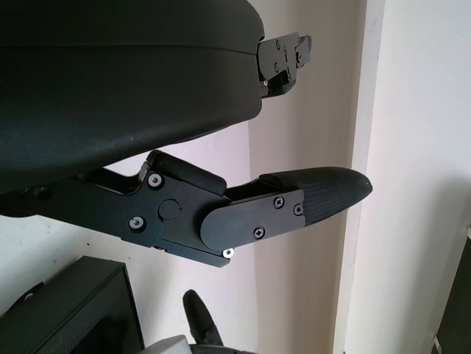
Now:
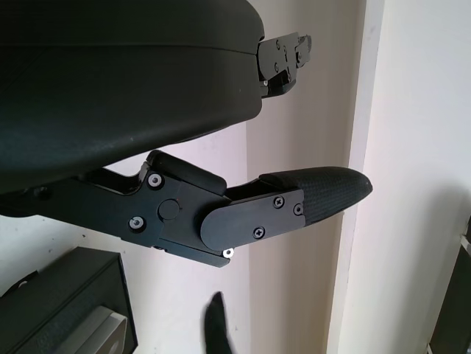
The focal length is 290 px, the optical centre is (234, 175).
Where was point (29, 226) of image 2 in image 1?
[34, 239]
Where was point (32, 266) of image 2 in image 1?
[38, 278]
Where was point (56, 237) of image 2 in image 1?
[60, 247]
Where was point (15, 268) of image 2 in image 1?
[20, 281]
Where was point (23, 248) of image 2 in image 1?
[27, 261]
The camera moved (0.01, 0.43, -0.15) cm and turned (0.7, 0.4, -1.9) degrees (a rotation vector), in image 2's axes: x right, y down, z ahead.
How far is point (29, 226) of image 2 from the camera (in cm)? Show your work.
Match in image 1: (34, 239)
Lens distortion: small
Without the rotation = (34, 239) rotated by (-0.7, -0.4, 1.9) degrees = (28, 236)
Parallax in y = 236 − 226 = 10 px
Pixels from centre = 236 − 175 = 61 px
Depth = (focal length × move down − pixels from centre × move ahead) / parallax = (290 × 0.43 − 61 × (-0.15)) / 10 = (124.7 − (-9.15)) / 10 = 133.85 / 10 = 13.4 cm
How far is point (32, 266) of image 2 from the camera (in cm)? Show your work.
Match in image 1: (38, 278)
Lens distortion: small
Without the rotation = (38, 278) rotated by (-0.7, -0.4, 1.9) degrees = (31, 276)
Parallax in y = 276 − 266 = 10 px
Pixels from centre = 276 − 175 = 101 px
Depth = (focal length × move down − pixels from centre × move ahead) / parallax = (290 × 0.43 − 101 × (-0.15)) / 10 = (124.7 − (-15.15)) / 10 = 139.85 / 10 = 14.0 cm
